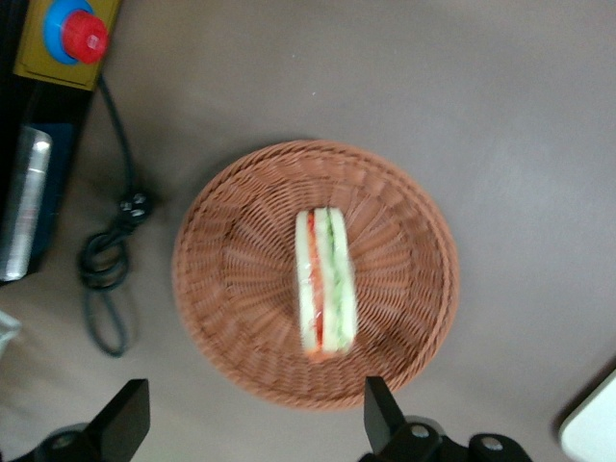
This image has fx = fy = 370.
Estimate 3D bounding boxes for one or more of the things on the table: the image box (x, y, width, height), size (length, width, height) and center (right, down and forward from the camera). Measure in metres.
- coiled black cable: [78, 76, 74, 281], [0.325, 0.088, 0.030], [-0.223, 0.003, 0.429] m

